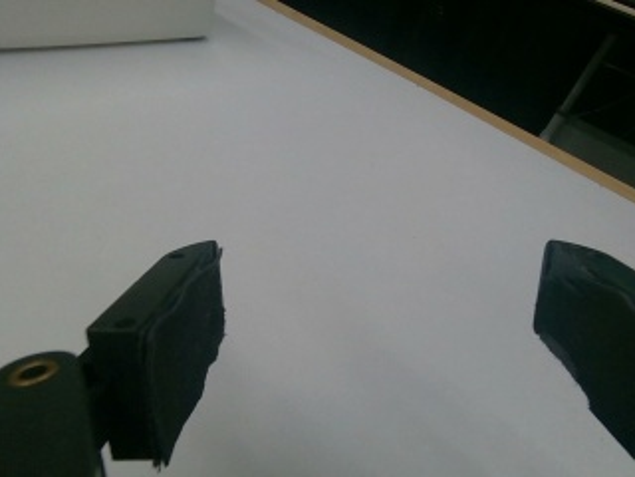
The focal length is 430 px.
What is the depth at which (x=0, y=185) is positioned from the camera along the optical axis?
0.663 feet

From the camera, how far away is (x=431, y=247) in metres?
0.24

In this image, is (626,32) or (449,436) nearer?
(449,436)

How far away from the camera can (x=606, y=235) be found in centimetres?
30.5

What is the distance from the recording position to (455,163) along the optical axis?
0.33 metres

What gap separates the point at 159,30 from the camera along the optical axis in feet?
1.15

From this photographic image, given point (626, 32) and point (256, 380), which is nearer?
point (256, 380)

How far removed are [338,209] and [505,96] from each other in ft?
5.78

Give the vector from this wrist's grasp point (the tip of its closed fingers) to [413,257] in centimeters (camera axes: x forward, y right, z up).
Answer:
(12.3, 3.8, -0.4)

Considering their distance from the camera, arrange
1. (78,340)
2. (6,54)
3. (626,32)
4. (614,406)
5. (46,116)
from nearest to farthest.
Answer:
(614,406), (78,340), (46,116), (6,54), (626,32)

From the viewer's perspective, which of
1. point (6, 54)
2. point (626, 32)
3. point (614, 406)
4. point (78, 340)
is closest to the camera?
point (614, 406)

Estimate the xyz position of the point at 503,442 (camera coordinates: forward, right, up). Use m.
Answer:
(0.164, 0.072, -0.079)

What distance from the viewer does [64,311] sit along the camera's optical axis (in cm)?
16.3

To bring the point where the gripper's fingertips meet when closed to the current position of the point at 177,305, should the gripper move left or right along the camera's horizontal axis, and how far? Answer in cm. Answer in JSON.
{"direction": "left", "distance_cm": 3.8}

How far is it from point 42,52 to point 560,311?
1.148 feet

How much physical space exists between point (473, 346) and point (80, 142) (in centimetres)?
22.9

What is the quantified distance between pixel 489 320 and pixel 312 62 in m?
0.31

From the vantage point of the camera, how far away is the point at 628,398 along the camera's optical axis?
6.7cm

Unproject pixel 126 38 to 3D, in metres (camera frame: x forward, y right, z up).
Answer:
(0.337, -0.146, 0.153)

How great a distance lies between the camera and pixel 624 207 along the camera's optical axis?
0.35m

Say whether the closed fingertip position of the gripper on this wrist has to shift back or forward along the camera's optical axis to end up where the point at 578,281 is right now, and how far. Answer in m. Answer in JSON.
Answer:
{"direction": "back", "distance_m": 0.033}

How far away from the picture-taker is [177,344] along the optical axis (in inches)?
2.86

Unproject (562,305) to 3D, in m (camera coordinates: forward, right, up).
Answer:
(0.084, 0.049, -0.013)

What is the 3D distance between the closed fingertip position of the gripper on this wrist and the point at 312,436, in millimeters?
74

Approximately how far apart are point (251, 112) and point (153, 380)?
0.27 meters

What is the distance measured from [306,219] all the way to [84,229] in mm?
106

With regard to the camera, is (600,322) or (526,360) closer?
(600,322)
